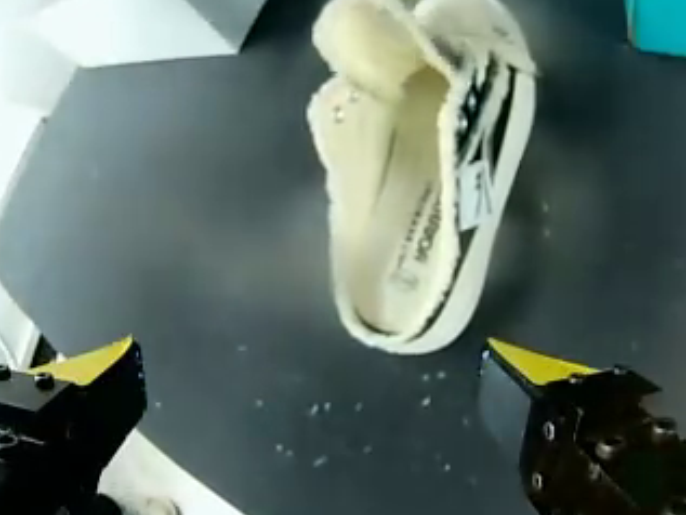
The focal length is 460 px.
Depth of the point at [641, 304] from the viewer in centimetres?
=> 22.8 cm
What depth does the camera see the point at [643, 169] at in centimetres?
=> 24.5 cm
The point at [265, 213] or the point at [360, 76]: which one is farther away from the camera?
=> the point at [265, 213]
